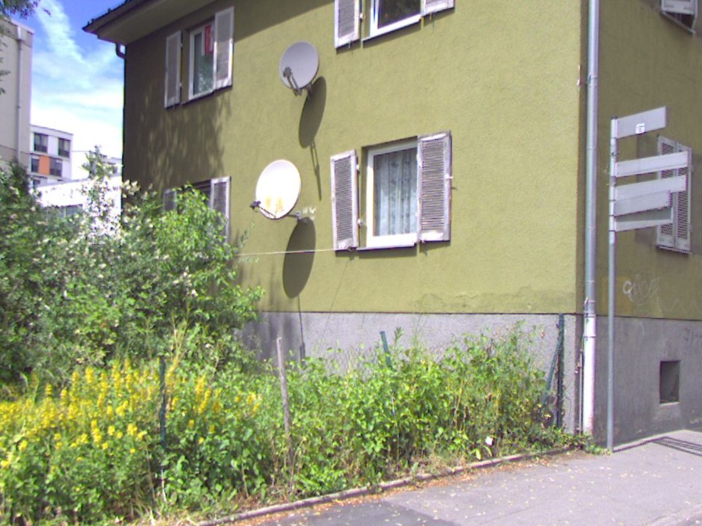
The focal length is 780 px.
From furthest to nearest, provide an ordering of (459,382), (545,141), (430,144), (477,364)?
(430,144), (545,141), (477,364), (459,382)

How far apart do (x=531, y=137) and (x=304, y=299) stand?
4058mm

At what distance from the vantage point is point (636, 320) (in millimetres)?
9348

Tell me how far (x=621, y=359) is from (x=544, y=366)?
1.07 metres

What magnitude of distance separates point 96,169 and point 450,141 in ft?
13.8

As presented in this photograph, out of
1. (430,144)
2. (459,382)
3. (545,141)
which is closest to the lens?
(459,382)

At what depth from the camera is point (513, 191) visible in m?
9.06

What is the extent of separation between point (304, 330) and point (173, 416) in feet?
19.2

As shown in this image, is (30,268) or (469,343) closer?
(30,268)

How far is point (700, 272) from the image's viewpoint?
35.0ft

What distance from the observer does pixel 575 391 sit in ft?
27.5

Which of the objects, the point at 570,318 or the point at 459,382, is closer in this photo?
the point at 459,382

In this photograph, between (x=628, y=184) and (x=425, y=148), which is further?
(x=425, y=148)

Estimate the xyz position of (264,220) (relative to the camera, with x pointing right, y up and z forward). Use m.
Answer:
(-1.36, 0.65, 12.10)

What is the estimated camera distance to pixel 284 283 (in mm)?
11716

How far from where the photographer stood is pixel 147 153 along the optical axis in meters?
14.6

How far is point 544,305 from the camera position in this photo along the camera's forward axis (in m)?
8.70

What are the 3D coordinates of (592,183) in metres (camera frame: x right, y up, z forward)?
(2.50, 0.79, 8.50)

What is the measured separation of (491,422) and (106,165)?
4.70 meters

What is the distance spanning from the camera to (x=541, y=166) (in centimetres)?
883

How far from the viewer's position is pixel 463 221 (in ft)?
31.2

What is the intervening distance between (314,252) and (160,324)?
13.1ft

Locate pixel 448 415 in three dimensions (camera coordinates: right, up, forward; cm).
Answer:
(87, -135, 716)
